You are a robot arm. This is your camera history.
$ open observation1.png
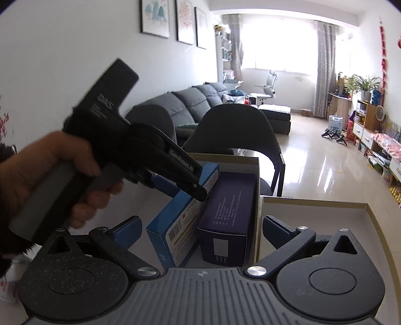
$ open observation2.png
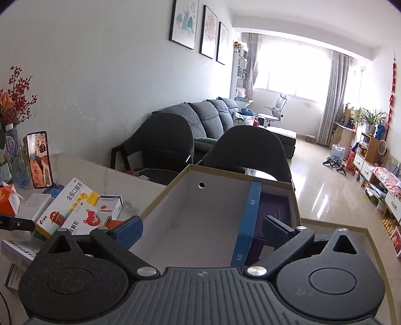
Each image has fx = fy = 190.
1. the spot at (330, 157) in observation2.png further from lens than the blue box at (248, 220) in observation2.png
Yes.
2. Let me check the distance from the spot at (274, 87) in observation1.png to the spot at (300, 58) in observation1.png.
It's about 1.02m.
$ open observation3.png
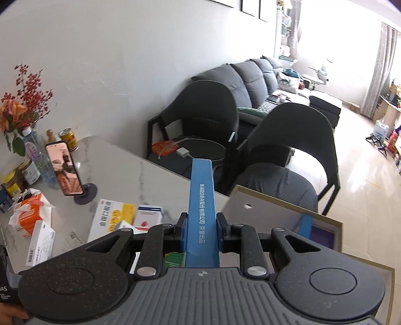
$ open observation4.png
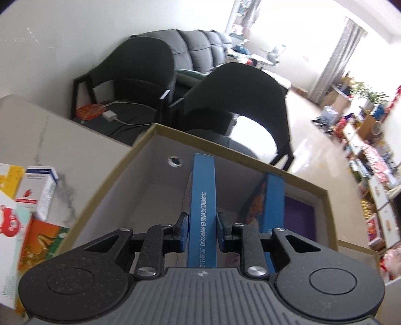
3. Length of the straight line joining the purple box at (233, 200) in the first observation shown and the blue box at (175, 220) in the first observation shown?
Around 0.10m, point to point.
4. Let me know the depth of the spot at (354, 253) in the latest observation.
I'd say 0.26m.
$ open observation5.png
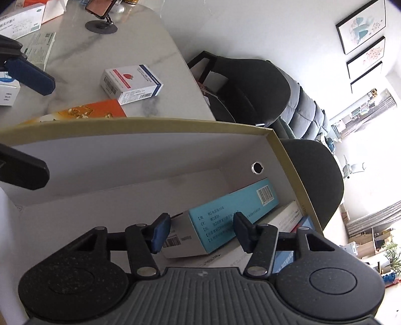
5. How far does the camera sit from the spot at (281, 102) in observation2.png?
Roughly 3.76m from the viewpoint.
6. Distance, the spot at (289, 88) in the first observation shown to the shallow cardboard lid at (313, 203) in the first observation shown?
I'd say 4.40m.
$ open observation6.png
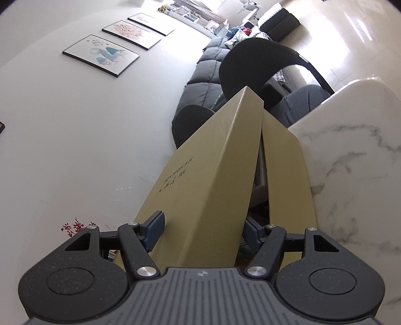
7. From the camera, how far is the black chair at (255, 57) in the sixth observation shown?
0.75m or so.
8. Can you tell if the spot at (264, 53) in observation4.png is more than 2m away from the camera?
Yes.
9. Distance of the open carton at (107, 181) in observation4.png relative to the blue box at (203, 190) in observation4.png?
It comes to 0.09m.
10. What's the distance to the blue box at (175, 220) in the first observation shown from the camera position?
The camera is 0.22m from the blue box at (175, 220) in the first observation shown.
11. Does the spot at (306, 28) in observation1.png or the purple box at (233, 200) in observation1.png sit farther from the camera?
The spot at (306, 28) in observation1.png sits farther back.
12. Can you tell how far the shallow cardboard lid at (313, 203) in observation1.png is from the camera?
Estimated at 0.31m.
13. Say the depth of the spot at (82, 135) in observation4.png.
Somewhere near 0.33m.
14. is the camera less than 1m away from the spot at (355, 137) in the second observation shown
No.
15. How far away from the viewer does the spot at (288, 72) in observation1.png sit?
Close to 3.57m.
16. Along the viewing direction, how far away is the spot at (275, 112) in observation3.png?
Estimated at 0.88m.
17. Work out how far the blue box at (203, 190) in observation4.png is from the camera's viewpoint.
Roughly 0.14m.
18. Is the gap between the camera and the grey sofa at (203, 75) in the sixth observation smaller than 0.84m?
No.
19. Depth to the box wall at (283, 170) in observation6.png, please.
Roughly 0.23m.
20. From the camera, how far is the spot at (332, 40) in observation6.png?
The camera is 1.18m from the spot at (332, 40) in observation6.png.
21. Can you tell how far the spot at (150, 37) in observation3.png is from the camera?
Depth: 0.79m.
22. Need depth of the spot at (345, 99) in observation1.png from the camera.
Roughly 2.82m.
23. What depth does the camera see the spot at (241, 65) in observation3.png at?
Roughly 1.64m.
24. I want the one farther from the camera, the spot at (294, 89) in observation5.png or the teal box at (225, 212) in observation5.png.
The spot at (294, 89) in observation5.png is further away.
